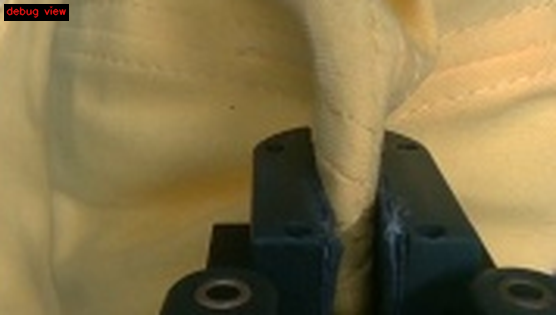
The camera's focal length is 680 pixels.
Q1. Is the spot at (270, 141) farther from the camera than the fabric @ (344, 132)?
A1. yes

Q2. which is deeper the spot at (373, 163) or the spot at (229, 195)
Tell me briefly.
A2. That would be the spot at (229, 195).

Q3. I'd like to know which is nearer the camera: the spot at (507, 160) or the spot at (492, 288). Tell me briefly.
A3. I'd say the spot at (492, 288).

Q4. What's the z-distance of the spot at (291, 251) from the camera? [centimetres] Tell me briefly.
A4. I'd say 8.0 centimetres.

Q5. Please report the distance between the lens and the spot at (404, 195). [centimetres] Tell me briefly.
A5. It's 9.1 centimetres away.

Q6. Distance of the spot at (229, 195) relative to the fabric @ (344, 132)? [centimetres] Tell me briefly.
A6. Straight line: 5.6 centimetres.

